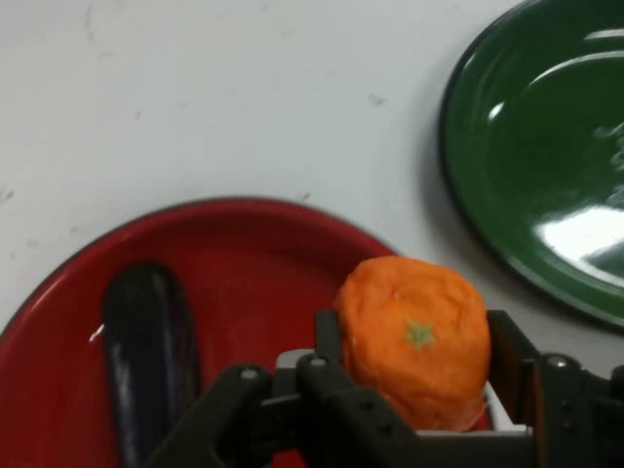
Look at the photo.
Q: Compute the depth of the surface at 604,362 in camera coordinates.
A: 71 millimeters
B: 288 millimeters
C: 143 millimeters
A: B
Q: For the orange fruit @ 414,336 and the dark purple eggplant @ 151,361, which is farther from the camera?
A: the dark purple eggplant
B: the orange fruit
A: A
Q: What's the distance to the surface at 381,146 from the camera position?
A: 633 millimeters
B: 354 millimeters
A: B
Q: I want to know how far the dark purple eggplant @ 151,361 is from the orange fruit @ 414,336.
A: 90 millimeters
B: 276 millimeters
C: 157 millimeters
D: 484 millimeters
A: C
Q: Roughly how much farther back than the surface at 402,389 is the surface at 213,145?
A: 122 millimeters
B: 219 millimeters
A: B
Q: What's the distance between the surface at 363,120 and the surface at 604,362?
A: 132 millimeters
B: 188 millimeters
A: B
Q: How far apart are the surface at 381,146 and the surface at 213,145 in real space, point to point?
A: 212 millimeters
B: 105 millimeters
A: B
